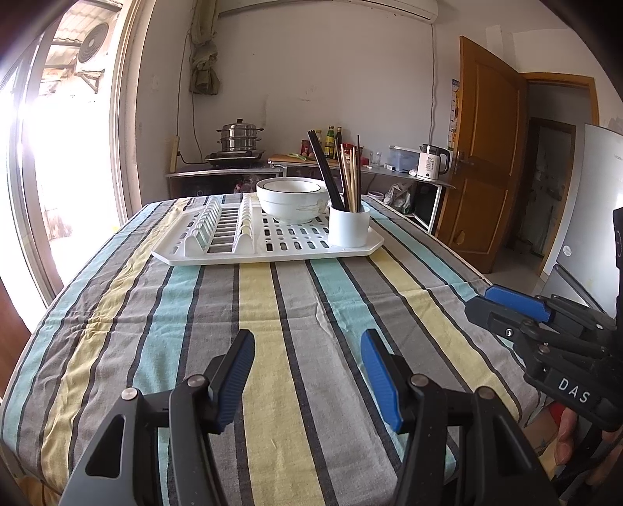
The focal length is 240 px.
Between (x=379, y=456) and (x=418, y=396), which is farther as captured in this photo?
(x=379, y=456)

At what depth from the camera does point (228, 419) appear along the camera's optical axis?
67 millimetres

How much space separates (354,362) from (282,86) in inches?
69.83

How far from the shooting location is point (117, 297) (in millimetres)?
238

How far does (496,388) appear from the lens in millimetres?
167

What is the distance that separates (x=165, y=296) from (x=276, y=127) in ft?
5.217

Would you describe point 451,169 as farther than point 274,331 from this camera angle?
Yes

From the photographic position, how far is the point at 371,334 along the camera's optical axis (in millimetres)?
109

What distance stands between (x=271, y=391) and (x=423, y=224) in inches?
65.48

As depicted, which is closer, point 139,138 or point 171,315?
point 171,315

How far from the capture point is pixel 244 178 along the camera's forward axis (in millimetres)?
1331

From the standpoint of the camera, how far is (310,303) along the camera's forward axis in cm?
26.9

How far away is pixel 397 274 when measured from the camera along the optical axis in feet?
1.109

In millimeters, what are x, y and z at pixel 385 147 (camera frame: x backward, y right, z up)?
(-1558, 576, 936)

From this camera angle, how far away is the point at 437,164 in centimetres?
120.9

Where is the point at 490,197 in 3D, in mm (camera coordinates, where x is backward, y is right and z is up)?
(-1381, 1394, 575)

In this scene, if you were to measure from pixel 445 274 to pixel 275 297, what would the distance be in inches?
10.88
